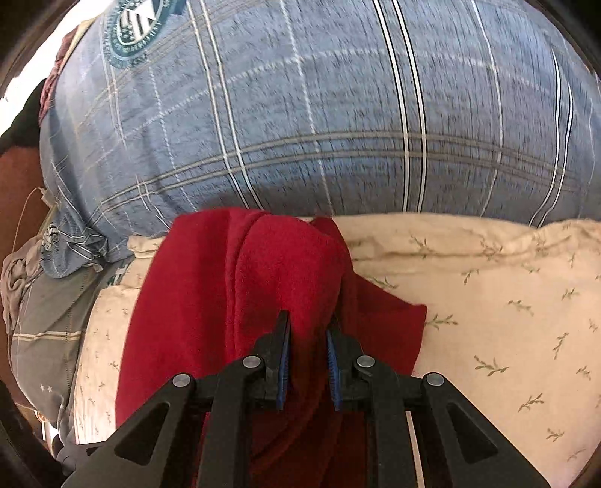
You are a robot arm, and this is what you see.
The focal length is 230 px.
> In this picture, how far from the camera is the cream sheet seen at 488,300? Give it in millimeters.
~125 mm
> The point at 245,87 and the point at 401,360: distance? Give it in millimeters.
~225 mm
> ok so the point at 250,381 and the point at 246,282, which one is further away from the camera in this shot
The point at 246,282
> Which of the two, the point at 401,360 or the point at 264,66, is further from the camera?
The point at 264,66
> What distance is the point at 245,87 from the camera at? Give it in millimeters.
~148 mm
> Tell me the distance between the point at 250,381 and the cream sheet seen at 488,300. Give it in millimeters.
~161 mm
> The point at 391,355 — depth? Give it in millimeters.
~117 mm
